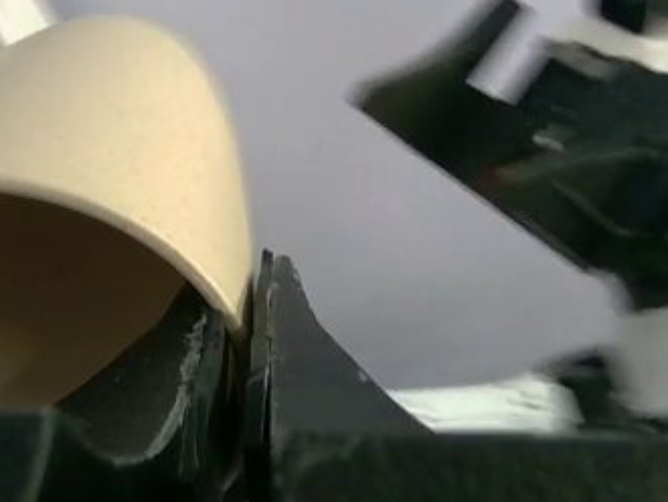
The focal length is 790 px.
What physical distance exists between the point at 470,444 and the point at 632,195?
1.176 ft

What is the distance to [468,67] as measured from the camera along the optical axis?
0.417 m

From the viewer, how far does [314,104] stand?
0.902 m

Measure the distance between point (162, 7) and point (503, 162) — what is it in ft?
1.905

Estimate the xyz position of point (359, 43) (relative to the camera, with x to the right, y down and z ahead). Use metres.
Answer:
(0.028, -0.232, 0.866)

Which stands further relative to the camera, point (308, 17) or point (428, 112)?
point (308, 17)

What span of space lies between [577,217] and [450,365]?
67.2 cm

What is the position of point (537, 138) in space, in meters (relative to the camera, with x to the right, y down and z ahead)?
(0.109, -0.061, 0.426)

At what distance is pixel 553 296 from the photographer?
952mm

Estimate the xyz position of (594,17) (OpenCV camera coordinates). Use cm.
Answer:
(14.2, -12.8, 42.7)

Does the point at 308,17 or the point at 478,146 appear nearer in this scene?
the point at 478,146

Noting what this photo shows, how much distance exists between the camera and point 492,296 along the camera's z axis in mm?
964

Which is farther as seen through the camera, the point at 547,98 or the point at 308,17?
the point at 308,17

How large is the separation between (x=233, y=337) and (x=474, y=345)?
90.3 cm

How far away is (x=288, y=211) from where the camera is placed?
0.959 meters

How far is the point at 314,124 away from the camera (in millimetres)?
911

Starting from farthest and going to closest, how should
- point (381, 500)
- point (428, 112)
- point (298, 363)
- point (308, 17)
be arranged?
point (308, 17) > point (428, 112) > point (298, 363) > point (381, 500)

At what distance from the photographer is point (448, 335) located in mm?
993

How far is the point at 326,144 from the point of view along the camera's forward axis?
91.9cm

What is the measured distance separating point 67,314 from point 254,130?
77.5 centimetres

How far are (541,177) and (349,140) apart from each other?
0.589 m

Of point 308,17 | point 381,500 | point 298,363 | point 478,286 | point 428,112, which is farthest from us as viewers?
point 478,286

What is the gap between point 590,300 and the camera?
948 mm
